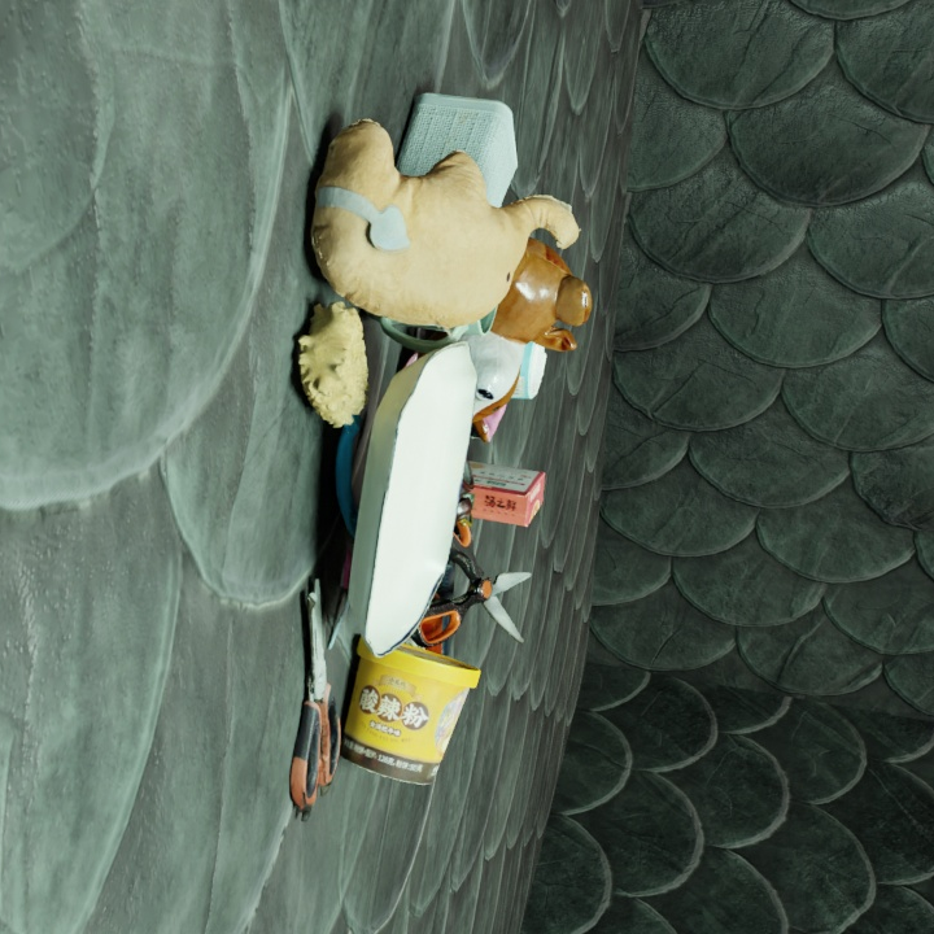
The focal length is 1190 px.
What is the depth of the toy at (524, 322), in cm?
110.9
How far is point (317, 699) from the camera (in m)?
0.985
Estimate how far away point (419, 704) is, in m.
1.063
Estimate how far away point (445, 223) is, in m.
0.854
